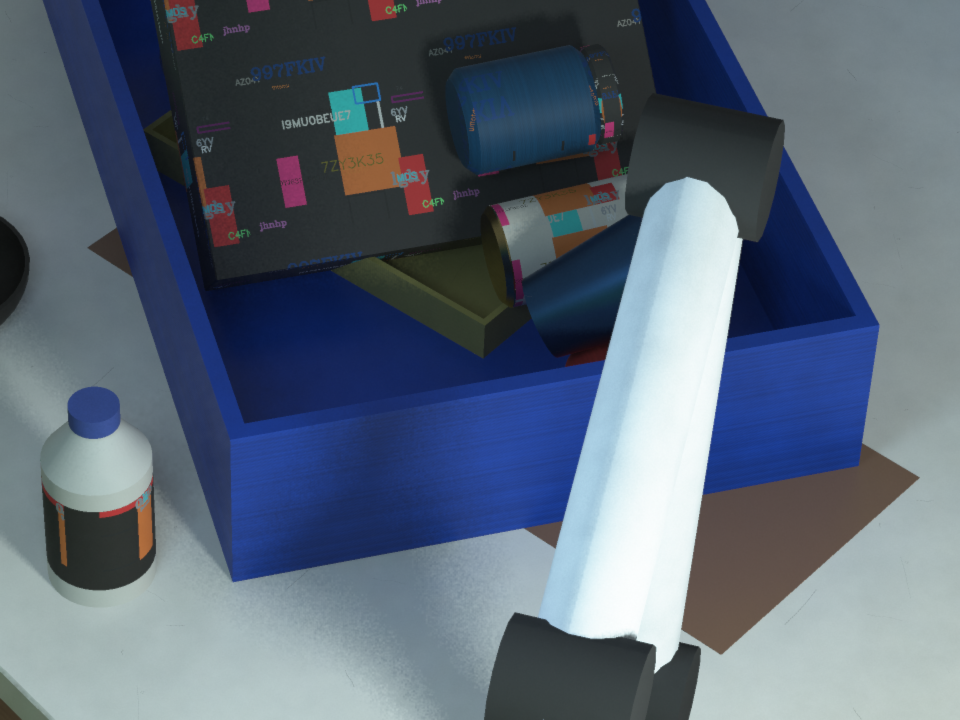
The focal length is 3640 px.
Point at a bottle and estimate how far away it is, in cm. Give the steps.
Position in the image: (98, 504)
Edges: (43, 499), (153, 494)
Apparent size = sqrt((153 - 43)^2 + (499 - 494)^2) = 110 px
Actual size: about 6.4 cm
Depth = focal length * actual size / apparent size = 3640 * 6.4 / 110 = 211.8 cm
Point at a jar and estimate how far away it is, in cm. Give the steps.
Position in the image: (533, 107)
Edges: (450, 124), (619, 90)
Apparent size = sqrt((619 - 450)^2 + (124 - 90)^2) = 172 px
Actual size: about 11.0 cm
Depth = focal length * actual size / apparent size = 3640 * 11.0 / 172 = 232.8 cm
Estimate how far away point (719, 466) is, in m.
2.23
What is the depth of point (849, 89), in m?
2.54
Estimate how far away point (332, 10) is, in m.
2.35
